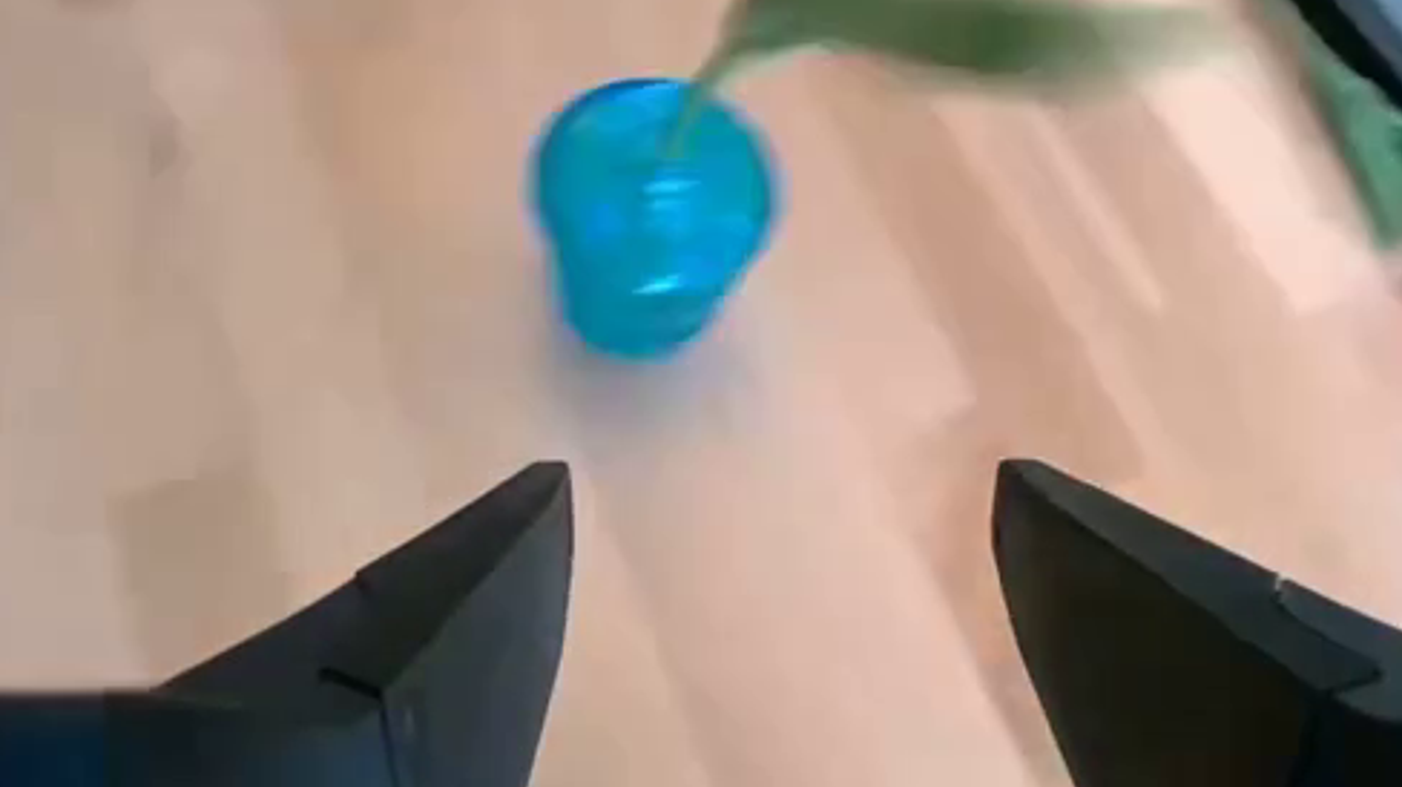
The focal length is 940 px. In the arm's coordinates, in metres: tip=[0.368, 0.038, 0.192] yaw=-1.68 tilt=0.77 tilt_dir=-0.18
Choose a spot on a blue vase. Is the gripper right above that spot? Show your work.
Blue vase: at (650, 211)
Spot straight below the gripper: (689, 665)
Offset right in the picture ~ -0.017 m
Offset up in the picture ~ 0.107 m
Picture right, in the arm's axes = (cos(yaw), sin(yaw)) = (cos(-1.68), sin(-1.68)) = (-0.109, -0.994)
Picture up, in the arm's axes = (-sin(yaw), cos(yaw)) = (0.994, -0.109)
Move = offset right * picture right + offset up * picture up = -0.017 * (-0.109, -0.994) + 0.107 * (0.994, -0.109) = (0.108, 0.005) m
Goal = tip + move = (0.368, 0.038) + (0.108, 0.005) = (0.476, 0.043) m
Length of the move = sqrt(0.108**2 + 0.005**2) = 0.108 m
Lined up (within 0.02 m)? 0.108 >= 0.02, so no
